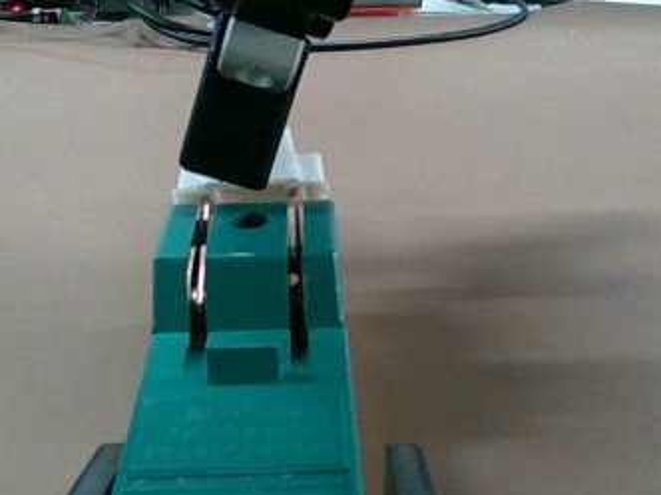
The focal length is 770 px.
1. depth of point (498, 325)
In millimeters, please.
229 mm from the camera.
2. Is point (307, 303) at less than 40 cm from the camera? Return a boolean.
true
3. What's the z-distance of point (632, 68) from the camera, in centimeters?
44.9 cm, roughly.
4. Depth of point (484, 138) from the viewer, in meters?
The camera is 0.360 m from point (484, 138).
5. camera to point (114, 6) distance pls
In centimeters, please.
Depth: 60.4 cm.
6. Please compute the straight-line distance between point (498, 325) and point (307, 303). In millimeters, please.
About 81 mm, straight-line.
